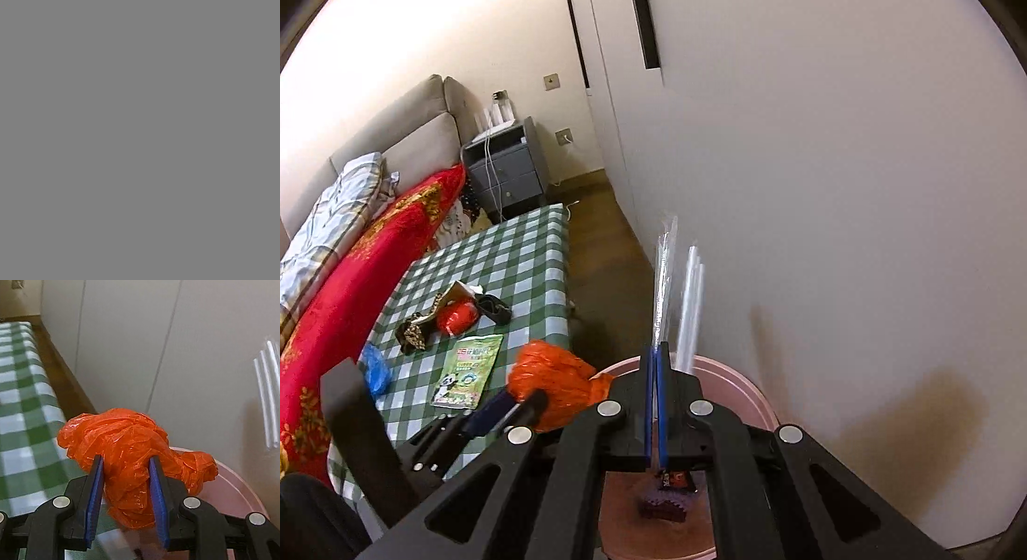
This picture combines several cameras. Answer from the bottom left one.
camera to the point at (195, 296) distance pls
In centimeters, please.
Somewhere near 28.2 cm.

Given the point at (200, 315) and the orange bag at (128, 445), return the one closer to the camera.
The orange bag at (128, 445) is the nearer one.

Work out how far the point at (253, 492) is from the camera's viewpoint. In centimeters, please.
26.5 cm from the camera.

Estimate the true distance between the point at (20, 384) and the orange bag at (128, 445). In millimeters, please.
About 249 mm.

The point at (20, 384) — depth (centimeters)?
Around 28.6 cm.

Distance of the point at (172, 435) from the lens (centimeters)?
Maybe 40.3 cm.

